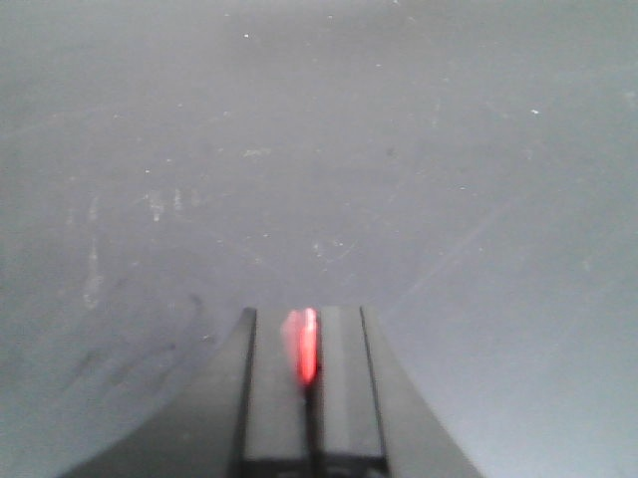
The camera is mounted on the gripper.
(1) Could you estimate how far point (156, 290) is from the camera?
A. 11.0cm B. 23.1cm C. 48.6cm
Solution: B.
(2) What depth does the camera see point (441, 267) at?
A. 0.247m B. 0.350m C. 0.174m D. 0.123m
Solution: A.
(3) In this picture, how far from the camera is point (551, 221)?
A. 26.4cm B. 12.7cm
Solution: A.
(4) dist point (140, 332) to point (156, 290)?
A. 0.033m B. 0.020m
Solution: B.
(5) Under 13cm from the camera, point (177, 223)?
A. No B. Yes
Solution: A.
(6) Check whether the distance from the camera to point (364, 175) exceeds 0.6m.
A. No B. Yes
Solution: A.
